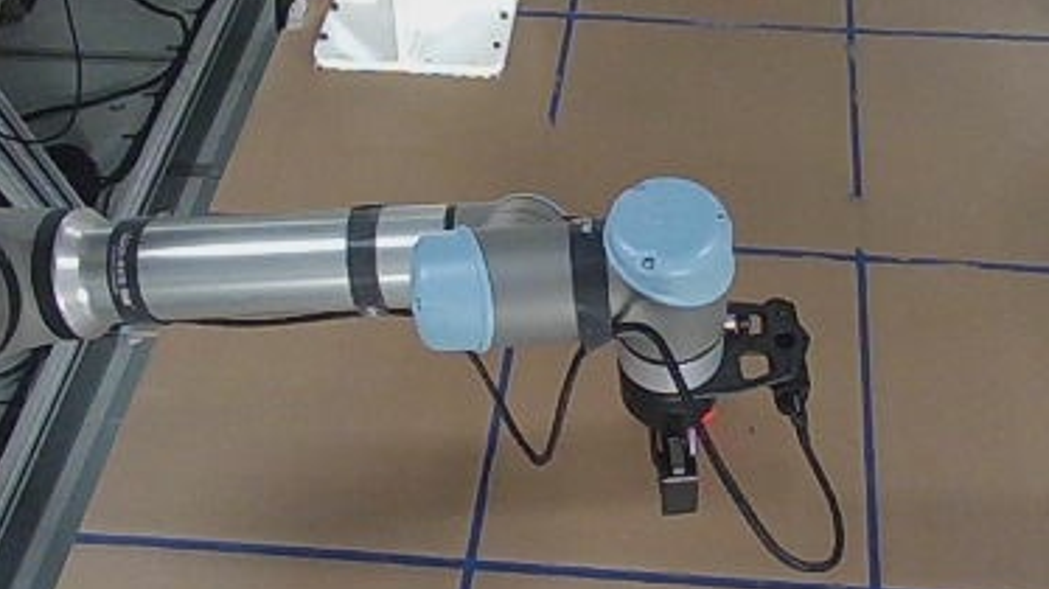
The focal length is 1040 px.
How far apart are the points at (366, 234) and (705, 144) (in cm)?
68.3
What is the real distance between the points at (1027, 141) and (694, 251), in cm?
89.8
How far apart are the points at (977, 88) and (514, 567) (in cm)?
87.4
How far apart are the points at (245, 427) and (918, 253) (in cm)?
78.8
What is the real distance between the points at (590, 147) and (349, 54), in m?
0.370
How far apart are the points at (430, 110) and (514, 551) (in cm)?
62.5
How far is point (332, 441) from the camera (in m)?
1.102
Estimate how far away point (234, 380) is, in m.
1.146
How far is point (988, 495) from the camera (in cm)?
106.8
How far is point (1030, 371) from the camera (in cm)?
115.2
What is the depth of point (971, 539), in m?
1.040
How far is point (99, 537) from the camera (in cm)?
104.1
